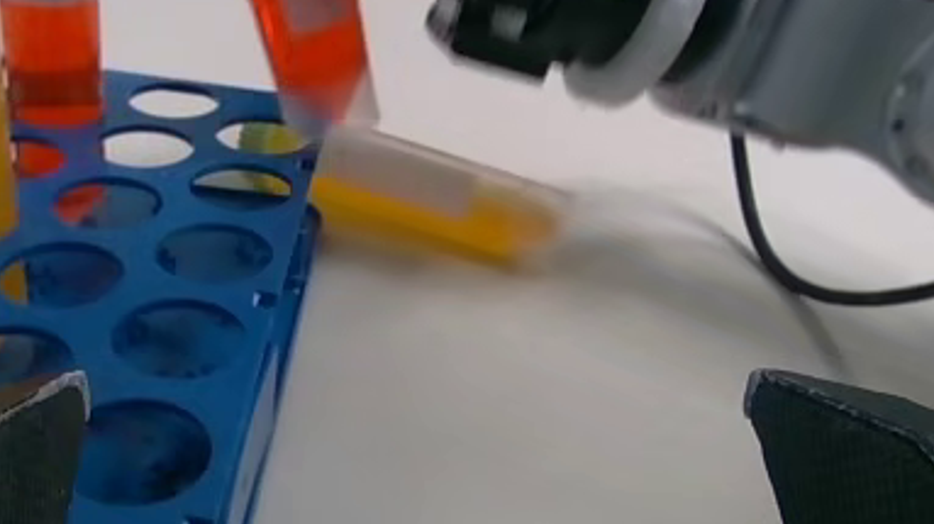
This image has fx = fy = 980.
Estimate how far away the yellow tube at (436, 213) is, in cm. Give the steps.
Real span ≈ 3.1 cm
Edges: (429, 246), (448, 158)
Span in the image = √((448 - 429)² + (246 - 158)²) = 90 px
Distance from the camera = focal length · real span / span in the image = 980 · 3.1 / 90 = 33.8 cm
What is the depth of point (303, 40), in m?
0.264
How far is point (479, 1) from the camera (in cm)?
25.4
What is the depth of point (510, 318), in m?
0.307
